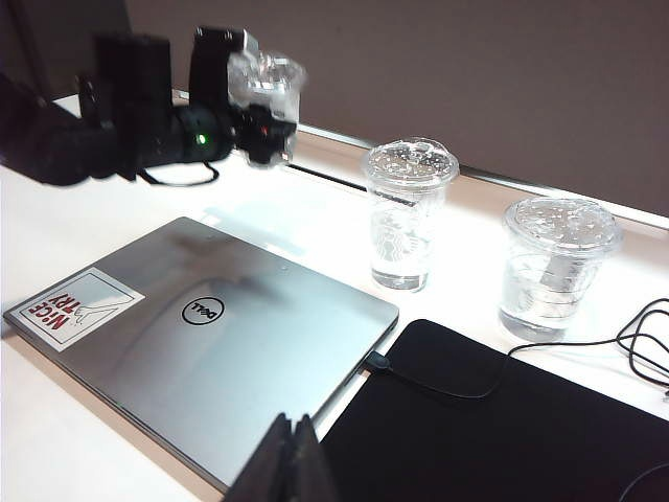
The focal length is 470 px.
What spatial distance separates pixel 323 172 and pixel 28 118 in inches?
18.47

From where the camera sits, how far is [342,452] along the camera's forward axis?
362mm

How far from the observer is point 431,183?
0.438m

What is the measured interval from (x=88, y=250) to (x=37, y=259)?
56 mm

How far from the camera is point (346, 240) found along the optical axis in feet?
2.012

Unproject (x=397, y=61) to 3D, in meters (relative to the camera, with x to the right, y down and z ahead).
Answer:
(0.088, -0.288, 0.731)

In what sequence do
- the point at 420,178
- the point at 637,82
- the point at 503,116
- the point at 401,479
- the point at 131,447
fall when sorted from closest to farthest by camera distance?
1. the point at 401,479
2. the point at 131,447
3. the point at 420,178
4. the point at 637,82
5. the point at 503,116

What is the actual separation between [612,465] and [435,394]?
137 mm

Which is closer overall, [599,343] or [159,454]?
[159,454]

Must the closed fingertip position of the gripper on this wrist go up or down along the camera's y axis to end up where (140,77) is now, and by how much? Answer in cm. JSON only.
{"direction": "up", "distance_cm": 17.5}

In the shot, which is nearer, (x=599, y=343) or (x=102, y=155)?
(x=102, y=155)

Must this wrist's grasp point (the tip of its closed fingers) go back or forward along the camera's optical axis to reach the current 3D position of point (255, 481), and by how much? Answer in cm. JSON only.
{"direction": "back", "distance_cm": 1.7}

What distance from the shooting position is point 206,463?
34.3cm

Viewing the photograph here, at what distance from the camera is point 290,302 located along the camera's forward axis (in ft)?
1.579

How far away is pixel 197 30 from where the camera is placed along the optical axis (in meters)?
0.462

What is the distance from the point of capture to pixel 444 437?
373 mm

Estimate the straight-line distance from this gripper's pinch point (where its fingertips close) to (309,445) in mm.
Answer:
7

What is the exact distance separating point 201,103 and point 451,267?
0.331 m

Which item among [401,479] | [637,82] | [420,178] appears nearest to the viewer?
[401,479]

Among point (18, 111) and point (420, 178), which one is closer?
point (18, 111)

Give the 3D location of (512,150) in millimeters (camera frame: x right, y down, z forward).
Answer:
(253, -146, 700)

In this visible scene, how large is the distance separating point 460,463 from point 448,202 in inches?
16.43

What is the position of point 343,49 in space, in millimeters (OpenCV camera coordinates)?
(5, -325, 776)

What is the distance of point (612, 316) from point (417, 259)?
211 millimetres

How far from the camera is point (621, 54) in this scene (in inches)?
22.03

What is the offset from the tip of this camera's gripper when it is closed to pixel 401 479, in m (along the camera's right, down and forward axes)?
(0.053, 0.128, 0.248)

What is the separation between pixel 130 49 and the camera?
371 mm
